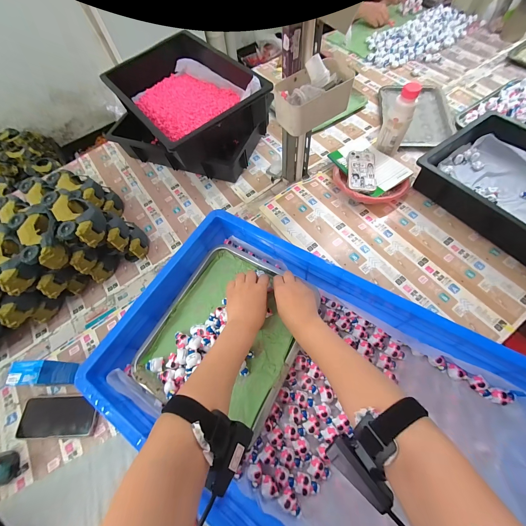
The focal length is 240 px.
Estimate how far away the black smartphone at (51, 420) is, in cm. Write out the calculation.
Edges: (20, 419), (98, 416)
Real size parallel to the image plane: about 16.2 cm
Size in the image = sqrt((98 - 20)^2 + (419 - 416)^2) = 78 px
Depth = focal length * real size / size in the image = 240 * 16.2 / 78 = 49.8 cm
